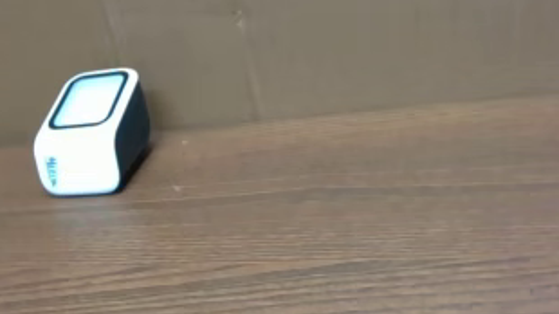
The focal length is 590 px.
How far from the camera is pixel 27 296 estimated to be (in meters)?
0.44

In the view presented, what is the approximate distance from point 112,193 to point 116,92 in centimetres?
10.5

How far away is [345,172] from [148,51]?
275mm

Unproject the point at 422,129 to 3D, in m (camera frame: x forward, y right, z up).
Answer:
(0.577, 0.137, 0.027)

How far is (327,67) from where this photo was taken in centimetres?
62.6

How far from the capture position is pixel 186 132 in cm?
67.5

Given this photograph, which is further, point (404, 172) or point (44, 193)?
point (44, 193)

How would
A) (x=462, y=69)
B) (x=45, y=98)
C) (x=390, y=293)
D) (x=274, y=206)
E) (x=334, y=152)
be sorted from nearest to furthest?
(x=390, y=293) < (x=274, y=206) < (x=334, y=152) < (x=462, y=69) < (x=45, y=98)

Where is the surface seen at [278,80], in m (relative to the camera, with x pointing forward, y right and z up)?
(0.642, -0.002, 0.084)

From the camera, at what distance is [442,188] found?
479 mm

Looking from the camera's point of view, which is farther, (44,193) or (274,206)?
(44,193)

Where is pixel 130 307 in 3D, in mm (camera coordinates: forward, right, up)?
(406, -105, -106)

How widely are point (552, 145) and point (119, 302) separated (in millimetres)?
377

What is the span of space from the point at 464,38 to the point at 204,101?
0.937 ft

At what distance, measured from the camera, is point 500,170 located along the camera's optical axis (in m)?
0.49

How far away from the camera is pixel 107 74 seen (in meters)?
0.61

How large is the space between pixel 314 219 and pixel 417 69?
230 millimetres

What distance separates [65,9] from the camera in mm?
646

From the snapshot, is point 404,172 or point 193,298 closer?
point 193,298

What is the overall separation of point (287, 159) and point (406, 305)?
232 mm

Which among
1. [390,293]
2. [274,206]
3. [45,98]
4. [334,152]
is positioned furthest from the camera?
[45,98]

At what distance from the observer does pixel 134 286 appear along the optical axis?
426 millimetres

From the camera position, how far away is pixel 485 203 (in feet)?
1.48
